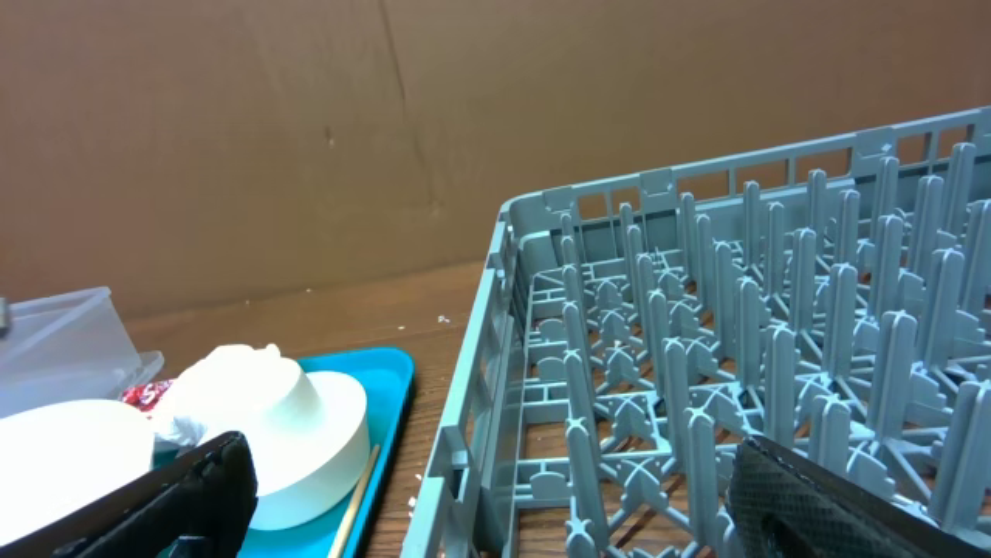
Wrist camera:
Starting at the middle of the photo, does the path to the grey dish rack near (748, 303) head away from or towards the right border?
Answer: Towards.
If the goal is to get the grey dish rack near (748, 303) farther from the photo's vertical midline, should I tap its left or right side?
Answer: Left.
